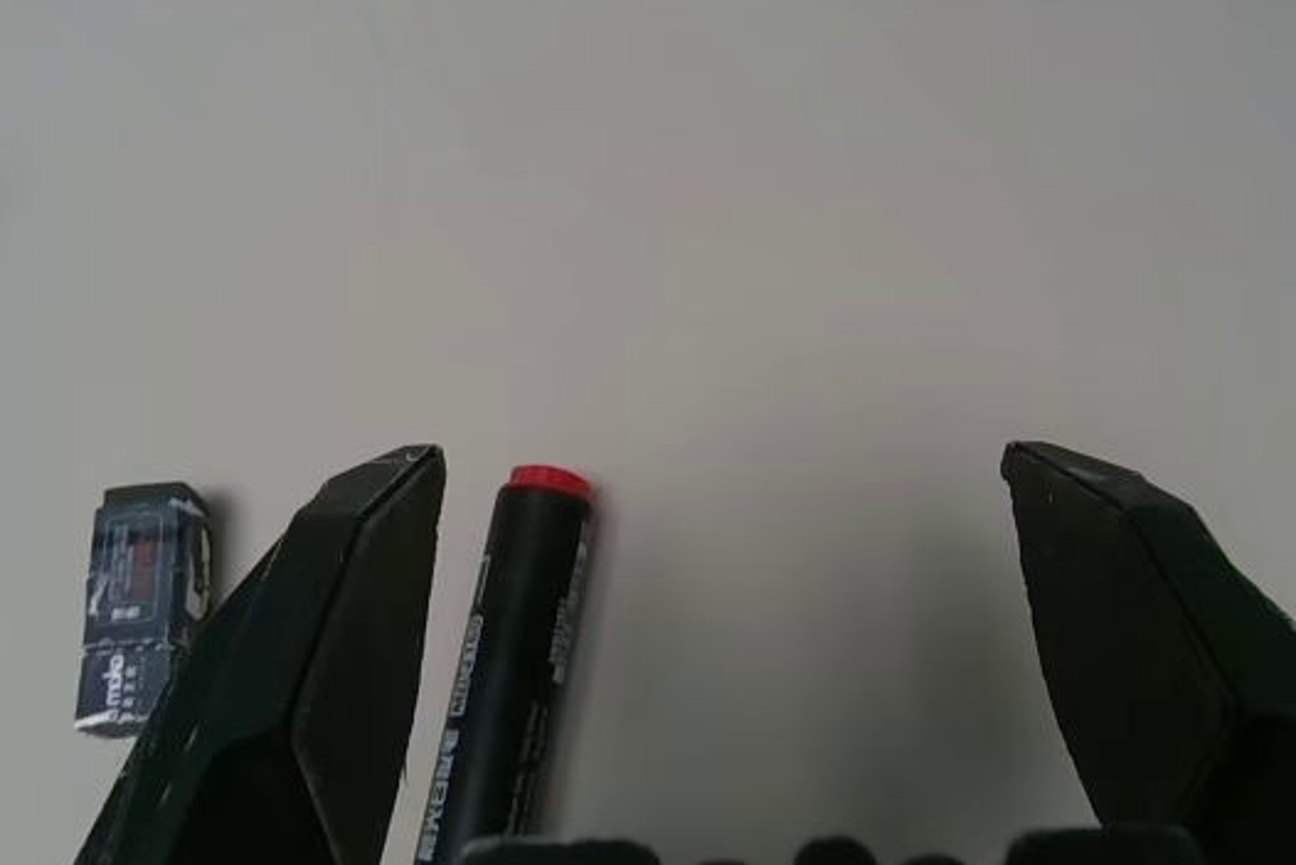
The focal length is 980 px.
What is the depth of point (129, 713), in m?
0.157
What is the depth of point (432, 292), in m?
0.206
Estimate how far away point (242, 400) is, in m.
0.193
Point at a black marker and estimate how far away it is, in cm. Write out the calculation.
Location: (508, 683)
Edges: (443, 734), (544, 758)
Size in pixels = sqrt((544 - 443)^2 + (758 - 734)^2) = 104 px
Actual size ≈ 1.7 cm
Depth = focal length * actual size / size in pixels = 980 * 1.7 / 104 = 16.0 cm
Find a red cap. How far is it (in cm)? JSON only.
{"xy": [558, 479], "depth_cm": 17.8}
